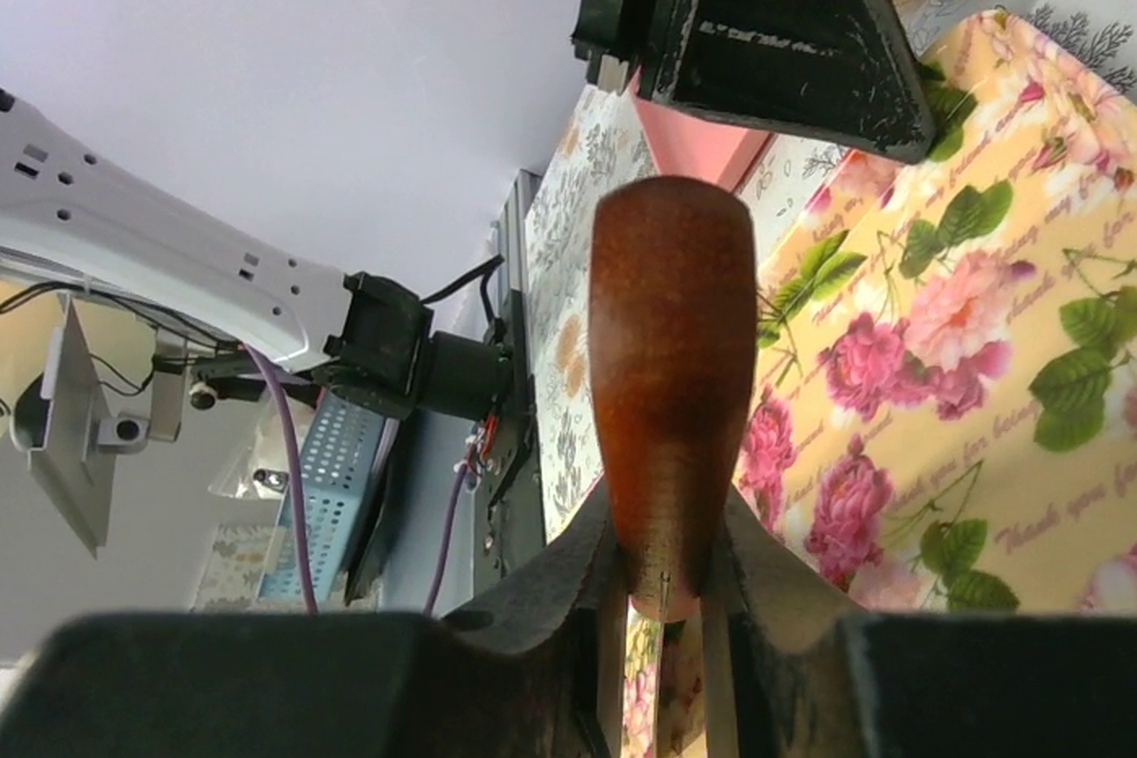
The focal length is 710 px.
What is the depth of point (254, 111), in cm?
67.4
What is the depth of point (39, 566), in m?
1.907
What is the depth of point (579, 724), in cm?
6.1
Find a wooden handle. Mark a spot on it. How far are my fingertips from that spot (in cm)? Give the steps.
Where the fingertips would meet: at (666, 485), depth ≈ 14.9 cm
Wooden handle: at (670, 300), depth ≈ 5.9 cm
Ahead = object depth - fingertip depth = 5.9 - 14.9 = -9.0 cm
Right of the fingertips ≈ 0.1 cm
Down from the fingertips ≈ -2.7 cm
Distance = sqrt(ahead^2 + right^2 + down^2) = sqrt((-9.0)^2 + 0.1^2 + (-2.7)^2) = 9.4 cm
